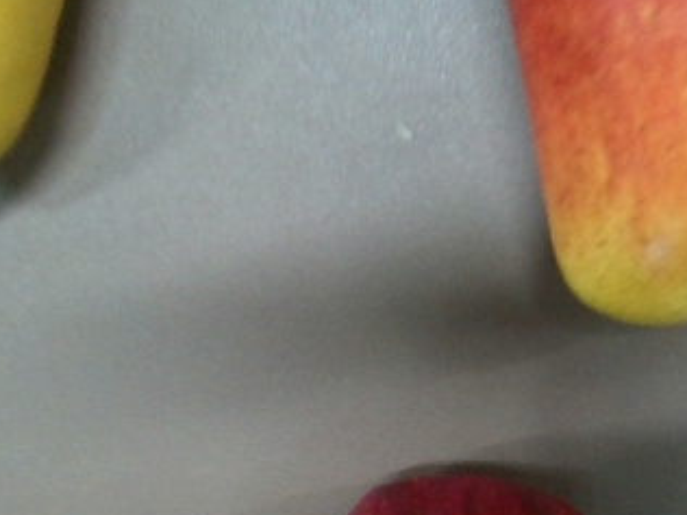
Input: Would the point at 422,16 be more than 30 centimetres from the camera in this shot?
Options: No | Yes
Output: No
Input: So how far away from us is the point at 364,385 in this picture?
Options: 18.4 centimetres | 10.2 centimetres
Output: 18.4 centimetres
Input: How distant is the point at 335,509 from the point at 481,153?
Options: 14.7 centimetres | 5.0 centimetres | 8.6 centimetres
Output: 8.6 centimetres
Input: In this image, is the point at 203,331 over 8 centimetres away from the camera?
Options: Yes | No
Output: Yes
